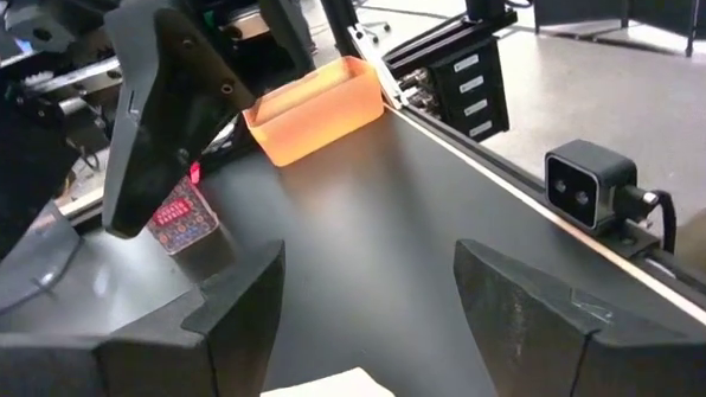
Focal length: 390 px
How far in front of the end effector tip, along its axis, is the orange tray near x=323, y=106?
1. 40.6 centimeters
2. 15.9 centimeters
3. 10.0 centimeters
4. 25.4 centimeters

1. 40.6 centimeters

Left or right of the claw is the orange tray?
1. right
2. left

2. left

